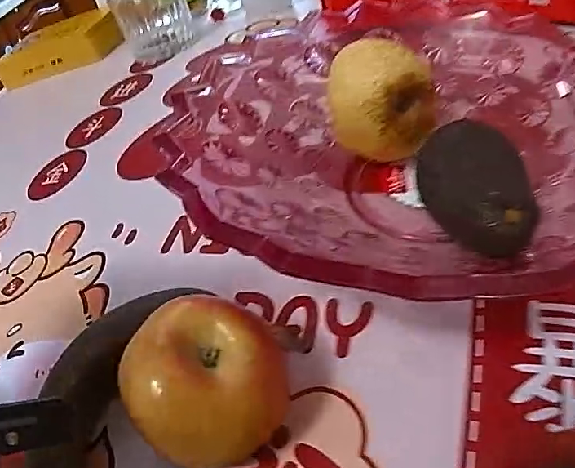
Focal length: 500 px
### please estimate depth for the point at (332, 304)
Close to 23.8 cm.

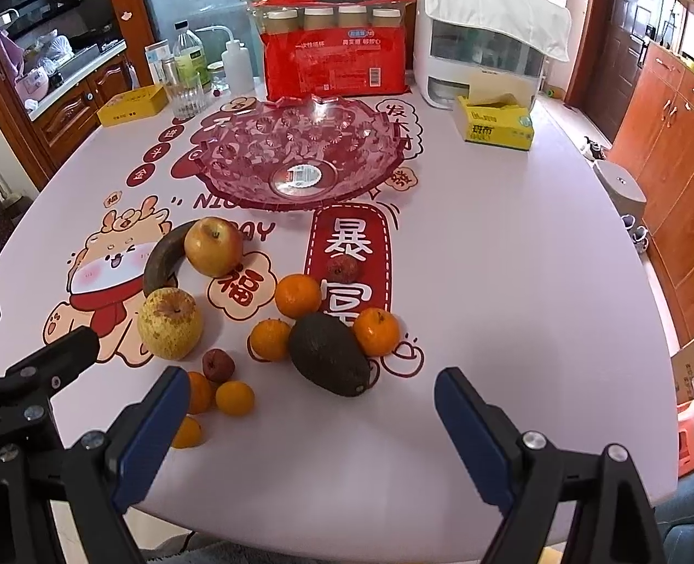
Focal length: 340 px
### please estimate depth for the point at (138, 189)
Close to 45.9 cm.

